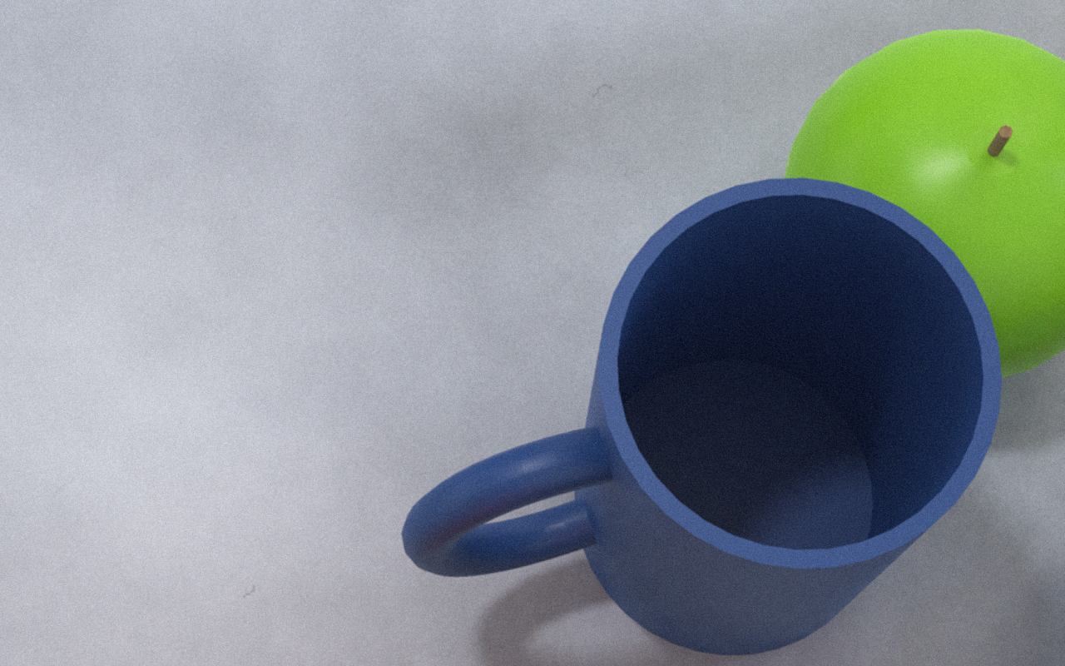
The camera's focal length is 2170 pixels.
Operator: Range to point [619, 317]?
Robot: Around 35.5 cm
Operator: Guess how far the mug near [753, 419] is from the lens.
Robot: Around 46.2 cm
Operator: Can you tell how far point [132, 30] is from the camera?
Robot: Around 48.7 cm
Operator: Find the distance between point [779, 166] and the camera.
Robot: Around 48.1 cm
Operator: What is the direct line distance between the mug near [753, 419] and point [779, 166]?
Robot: Around 5.9 cm
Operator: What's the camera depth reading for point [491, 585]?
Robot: Around 45.5 cm
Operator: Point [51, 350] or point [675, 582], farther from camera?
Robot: Point [51, 350]
